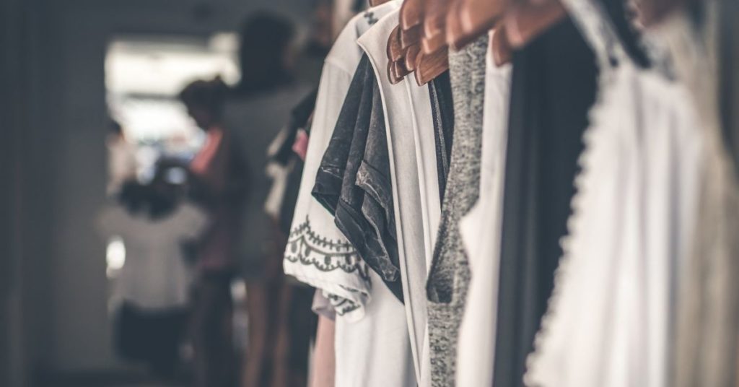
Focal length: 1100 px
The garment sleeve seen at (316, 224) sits 146.2 cm from the camera.
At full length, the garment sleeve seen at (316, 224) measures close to 36.0 cm.
